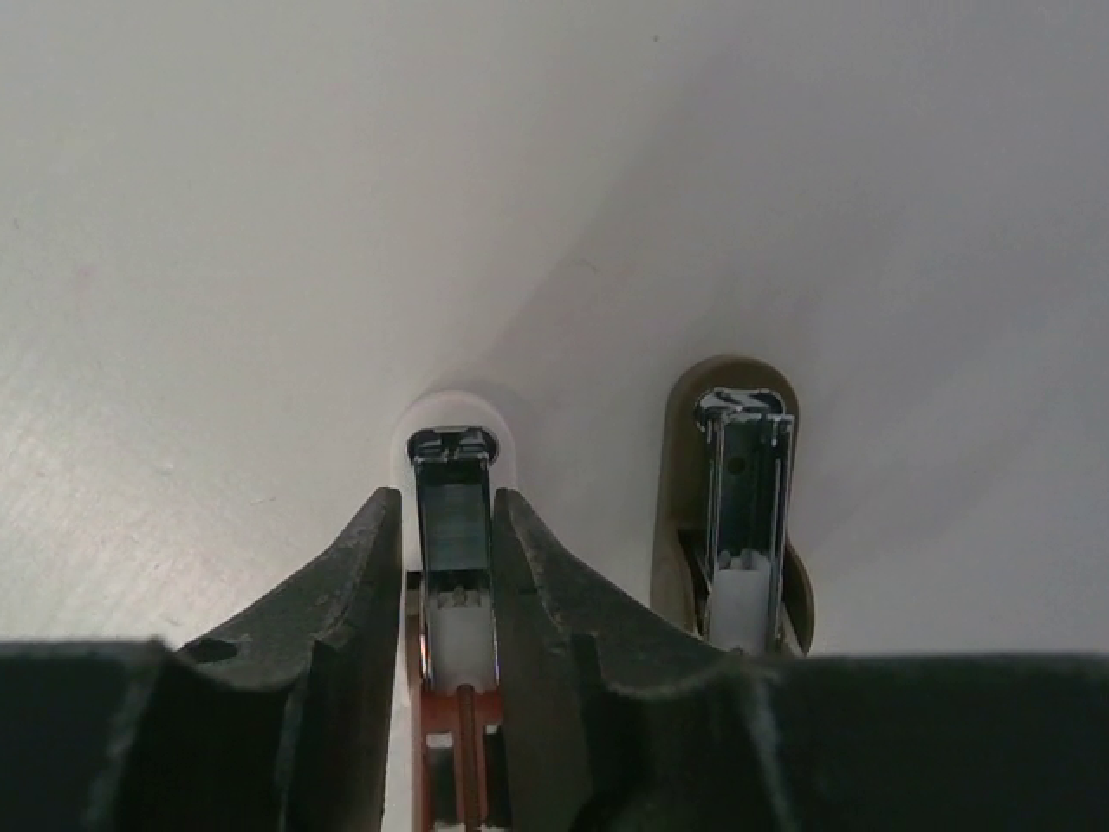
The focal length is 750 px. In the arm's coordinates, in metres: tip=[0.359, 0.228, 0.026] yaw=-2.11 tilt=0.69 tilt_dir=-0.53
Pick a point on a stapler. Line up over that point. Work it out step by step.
Stapler: at (456, 501)
Where the gripper would land: (446, 500)
Gap right in the image ≈ 0.003 m
Gap up in the image ≈ -0.001 m
Image right, in the arm's axes = (cos(yaw), sin(yaw)) = (cos(-2.11), sin(-2.11)) = (-0.513, -0.858)
Image up, in the arm's axes = (-sin(yaw), cos(yaw)) = (0.858, -0.513)
Move = gap right · image right + gap up · image up = 0.003 · (-0.513, -0.858) + (-0.001) · (0.858, -0.513) = (-0.002, -0.002) m
New position = tip + move = (0.359, 0.228) + (-0.002, -0.002) = (0.357, 0.226) m
Distance to move = √((-0.002)² + (-0.002)²) = 0.003 m
Lined up before the move (within 0.02 m)? 0.003 < 0.02, so yes
